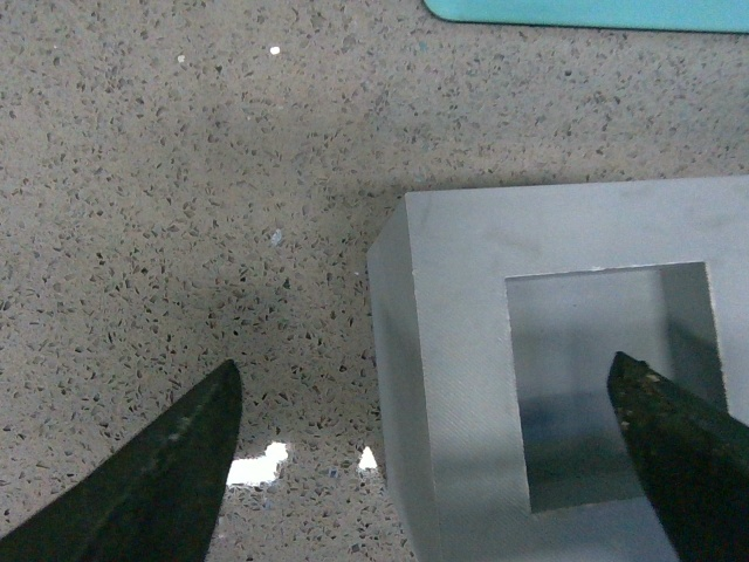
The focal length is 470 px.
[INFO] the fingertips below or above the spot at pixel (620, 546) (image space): above
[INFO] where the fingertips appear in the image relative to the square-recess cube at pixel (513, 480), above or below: above
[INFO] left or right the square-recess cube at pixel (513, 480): right
